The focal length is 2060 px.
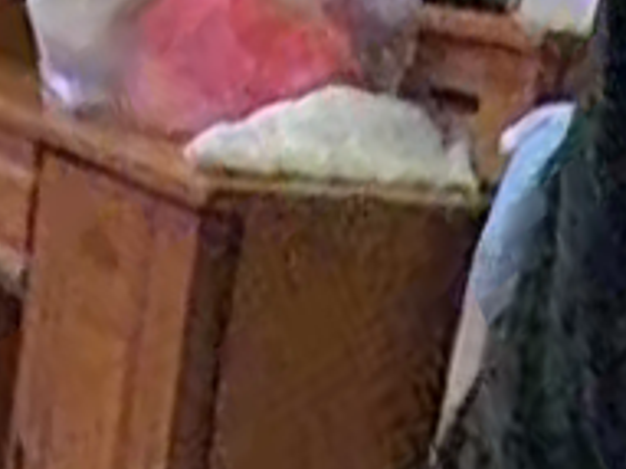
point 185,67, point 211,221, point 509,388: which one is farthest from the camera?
point 185,67

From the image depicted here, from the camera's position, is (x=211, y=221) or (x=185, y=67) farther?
(x=185, y=67)

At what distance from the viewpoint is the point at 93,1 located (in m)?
1.392

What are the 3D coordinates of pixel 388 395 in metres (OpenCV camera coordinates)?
(0.048, 0.102, 1.310)

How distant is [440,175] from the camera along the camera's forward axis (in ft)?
4.261

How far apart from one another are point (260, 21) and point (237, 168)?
147 mm

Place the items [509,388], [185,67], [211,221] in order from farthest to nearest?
[185,67] → [211,221] → [509,388]

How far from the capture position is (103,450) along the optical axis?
1.354m

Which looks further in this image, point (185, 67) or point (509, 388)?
point (185, 67)

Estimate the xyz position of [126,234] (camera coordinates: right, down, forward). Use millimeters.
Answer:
(-120, 0, 1318)

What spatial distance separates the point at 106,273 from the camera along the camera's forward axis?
1.331 meters

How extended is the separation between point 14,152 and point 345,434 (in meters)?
0.490

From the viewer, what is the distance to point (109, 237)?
1319 millimetres

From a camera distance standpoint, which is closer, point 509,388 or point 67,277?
point 509,388

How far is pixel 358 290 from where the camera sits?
1.275m

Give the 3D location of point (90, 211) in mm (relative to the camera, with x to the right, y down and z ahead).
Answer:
(-144, -15, 1326)

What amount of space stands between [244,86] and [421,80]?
11.3 cm

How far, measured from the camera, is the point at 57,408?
134.9 centimetres

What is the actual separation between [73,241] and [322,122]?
19.1 cm

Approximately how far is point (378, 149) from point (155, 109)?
14.3cm

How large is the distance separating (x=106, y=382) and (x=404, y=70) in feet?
0.923

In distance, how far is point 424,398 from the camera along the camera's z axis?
1.293 meters

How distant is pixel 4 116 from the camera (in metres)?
1.703
